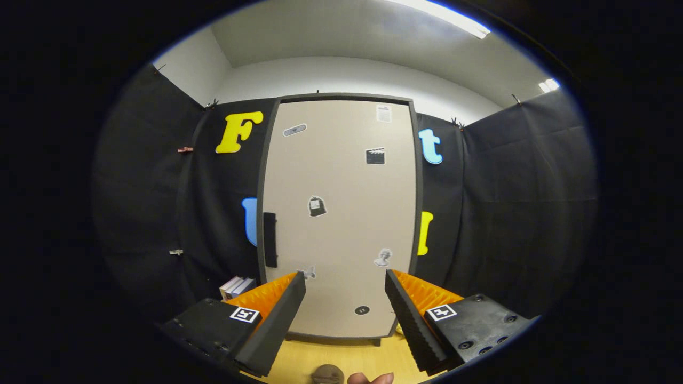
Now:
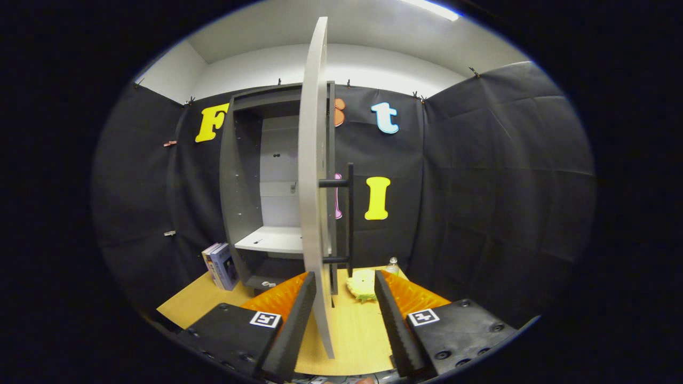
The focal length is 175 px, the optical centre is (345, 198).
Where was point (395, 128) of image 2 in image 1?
[439, 158]
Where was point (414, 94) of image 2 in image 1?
[453, 120]
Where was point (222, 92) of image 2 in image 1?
[251, 98]
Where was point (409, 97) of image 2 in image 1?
[449, 124]
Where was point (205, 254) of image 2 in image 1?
[224, 291]
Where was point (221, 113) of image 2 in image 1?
[248, 122]
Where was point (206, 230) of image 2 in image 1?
[221, 256]
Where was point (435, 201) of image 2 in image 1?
[474, 235]
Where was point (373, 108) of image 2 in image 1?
[420, 134]
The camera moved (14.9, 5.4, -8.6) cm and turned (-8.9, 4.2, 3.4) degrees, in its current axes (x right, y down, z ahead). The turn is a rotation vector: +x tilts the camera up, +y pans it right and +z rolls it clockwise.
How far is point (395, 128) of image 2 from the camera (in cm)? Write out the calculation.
Match in image 1: (439, 158)
Lens distortion: too large to triangulate
Depth ≈ 94.5 cm
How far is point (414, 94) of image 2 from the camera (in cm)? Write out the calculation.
Match in image 1: (453, 120)
Lens distortion: too large to triangulate
Depth ≈ 96.4 cm
